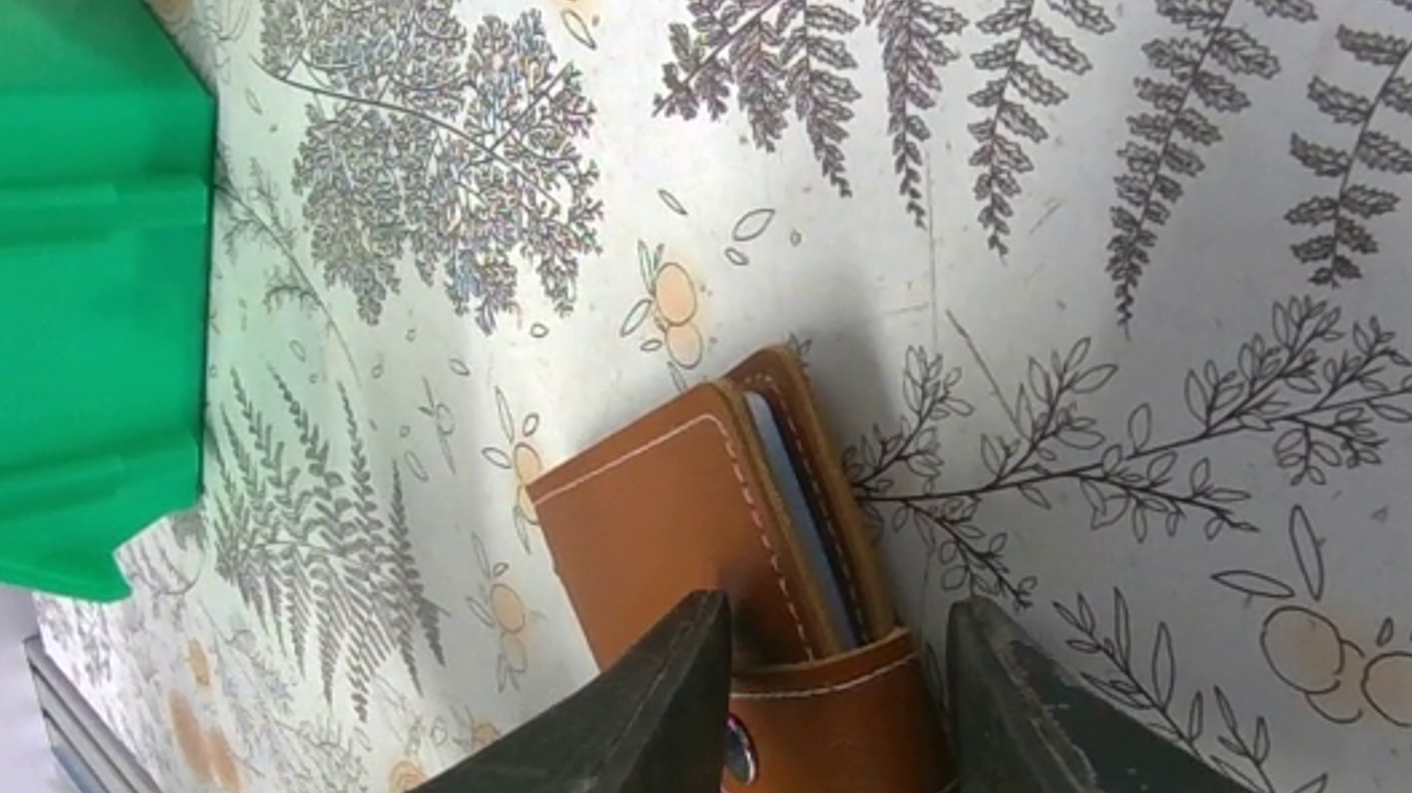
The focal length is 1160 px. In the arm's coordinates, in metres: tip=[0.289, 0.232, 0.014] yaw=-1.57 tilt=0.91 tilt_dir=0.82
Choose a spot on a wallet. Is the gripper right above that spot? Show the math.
Wallet: at (706, 502)
Spot straight below the gripper: (840, 619)
Gap right in the picture ≈ -0.018 m
Gap up in the picture ≈ 0.014 m
Picture right, in the arm's axes = (cos(yaw), sin(yaw)) = (cos(-1.57), sin(-1.57)) = (0.001, -1.000)
Picture up, in the arm's axes = (-sin(yaw), cos(yaw)) = (1.000, 0.001)
Move = gap right × picture right + gap up × picture up = -0.018 × (0.001, -1.000) + 0.014 × (1.000, 0.001) = (0.014, 0.018) m
New position = tip + move = (0.289, 0.232) + (0.014, 0.018) = (0.303, 0.250) m
Distance to move = √(0.014² + 0.018²) = 0.023 m
Lined up (within 0.02 m)? 0.023 ≥ 0.02, so no
